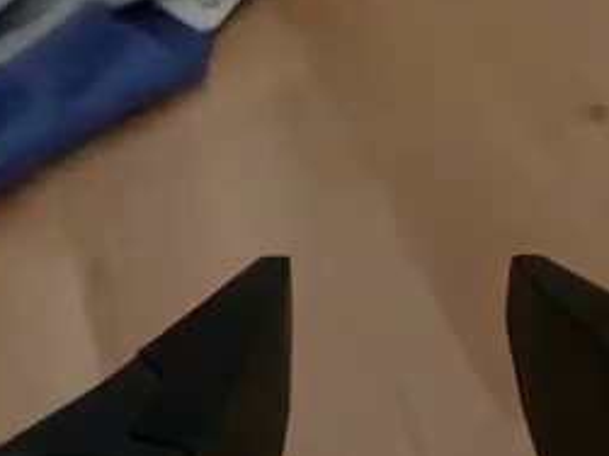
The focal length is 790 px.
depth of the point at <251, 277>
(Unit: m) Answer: 0.098
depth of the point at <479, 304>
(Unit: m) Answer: 0.188
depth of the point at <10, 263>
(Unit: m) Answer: 0.233
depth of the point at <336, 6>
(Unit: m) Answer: 0.245
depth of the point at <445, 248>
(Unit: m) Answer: 0.197
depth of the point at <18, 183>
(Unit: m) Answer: 0.245
